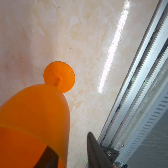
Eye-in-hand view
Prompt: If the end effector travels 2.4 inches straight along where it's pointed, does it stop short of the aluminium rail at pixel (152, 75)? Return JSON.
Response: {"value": true}

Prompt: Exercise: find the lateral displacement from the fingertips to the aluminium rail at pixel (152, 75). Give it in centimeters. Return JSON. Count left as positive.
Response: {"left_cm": -17.9}

